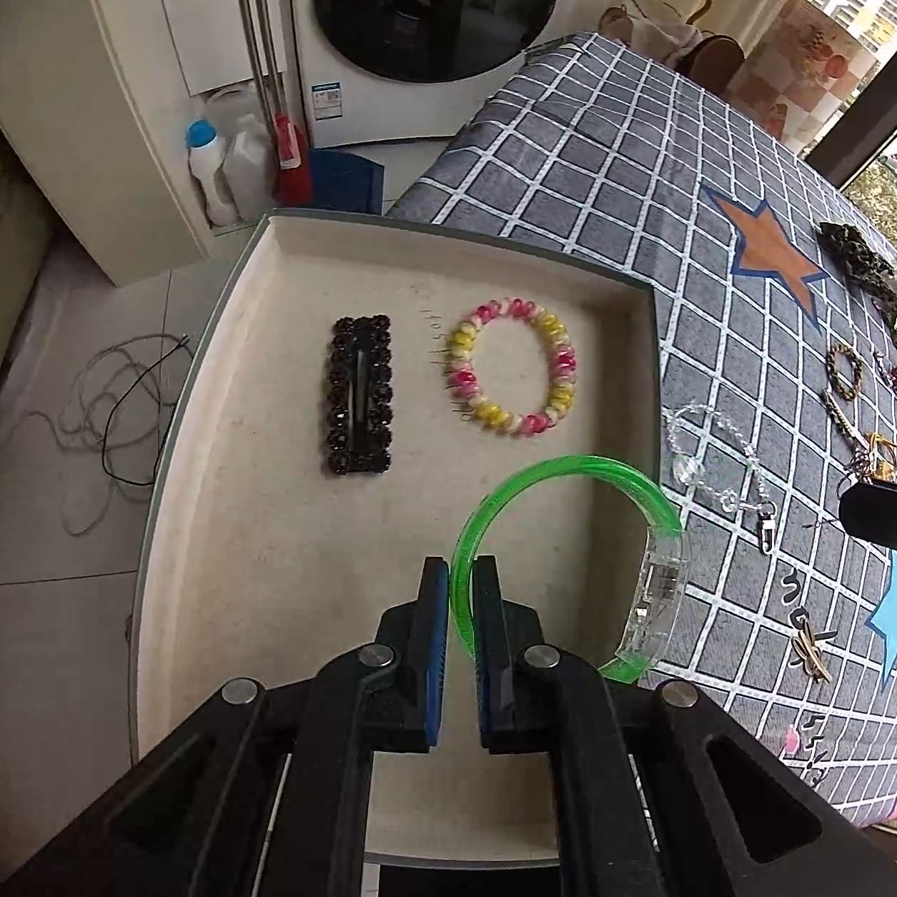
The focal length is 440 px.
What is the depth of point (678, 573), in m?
0.14
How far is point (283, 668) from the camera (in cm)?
17.2
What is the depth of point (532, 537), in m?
0.20
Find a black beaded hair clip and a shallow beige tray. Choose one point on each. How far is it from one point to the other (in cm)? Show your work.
Black beaded hair clip: pixel (359, 376), depth ≈ 20.2 cm
Shallow beige tray: pixel (276, 562), depth ≈ 18.4 cm
Difference across the image ≈ 9.3 cm
Depth difference = 20.2 - 18.4 = 1.8 cm
Distance = √(difference across the image² + depth difference²) = √(9.3² + 1.8²) = 9.5 cm
